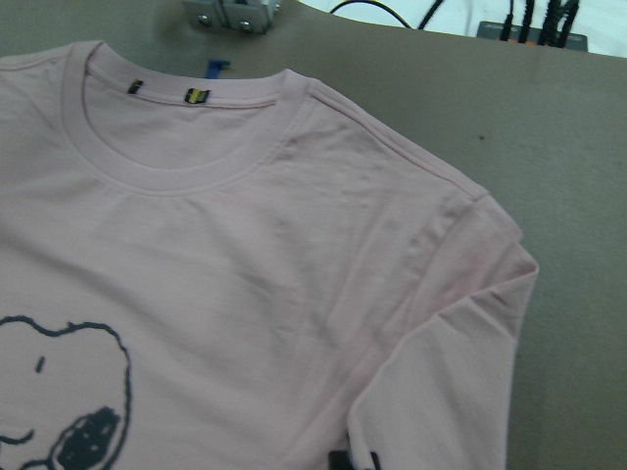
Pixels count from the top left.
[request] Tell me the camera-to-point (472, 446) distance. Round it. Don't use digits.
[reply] twenty centimetres
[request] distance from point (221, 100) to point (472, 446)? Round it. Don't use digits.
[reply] twenty-five centimetres
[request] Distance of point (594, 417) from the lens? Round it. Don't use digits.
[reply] twenty-one centimetres
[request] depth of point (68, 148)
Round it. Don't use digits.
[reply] thirty-one centimetres
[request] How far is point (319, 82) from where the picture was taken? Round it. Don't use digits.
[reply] thirty-one centimetres
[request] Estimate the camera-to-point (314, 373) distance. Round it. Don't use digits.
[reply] twenty-three centimetres
